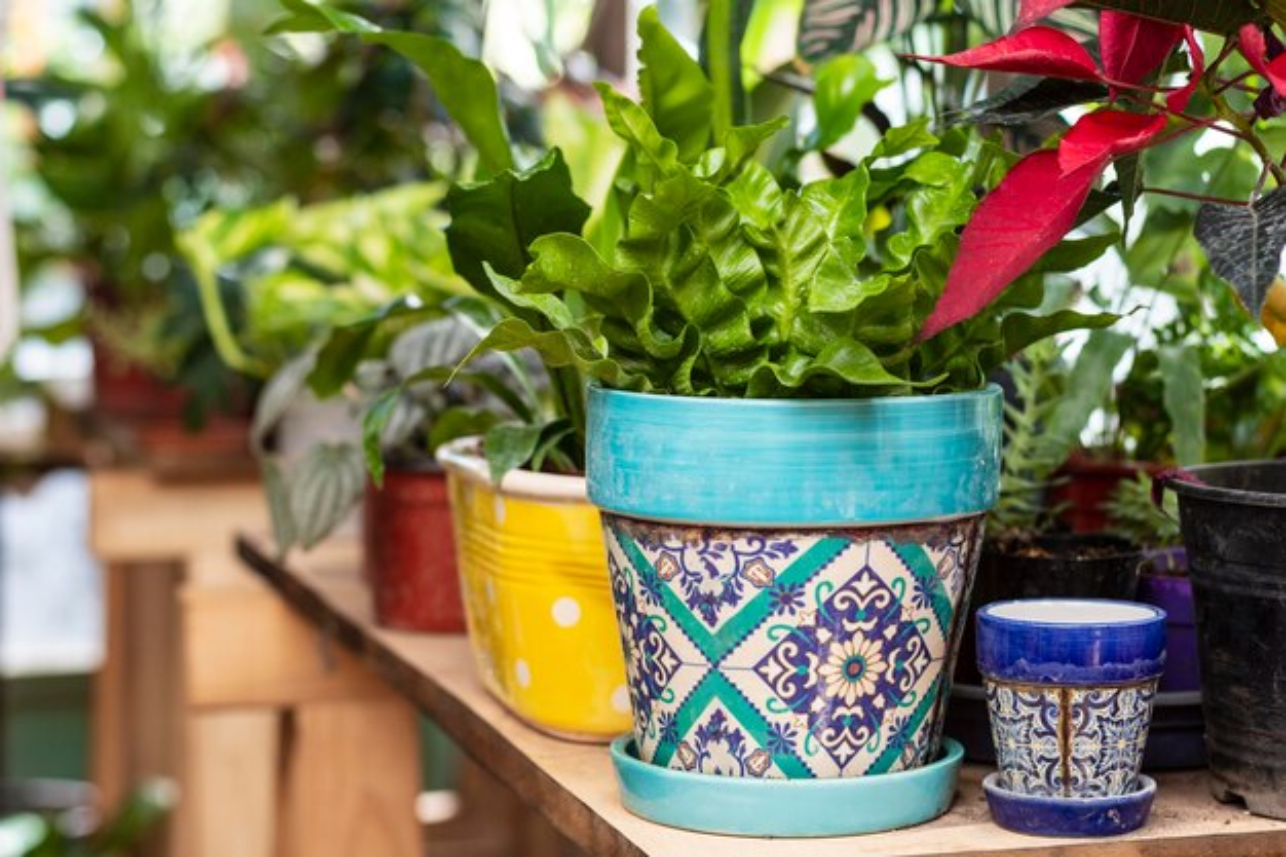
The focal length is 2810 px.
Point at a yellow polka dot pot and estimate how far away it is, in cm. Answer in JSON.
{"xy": [539, 597], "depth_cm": 125.0}
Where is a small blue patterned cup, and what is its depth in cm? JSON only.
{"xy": [1071, 691], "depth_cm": 106.4}
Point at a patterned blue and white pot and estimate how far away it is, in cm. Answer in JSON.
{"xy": [789, 574], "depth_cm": 106.5}
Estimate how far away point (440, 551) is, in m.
1.56
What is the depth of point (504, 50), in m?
1.61
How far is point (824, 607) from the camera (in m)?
1.07
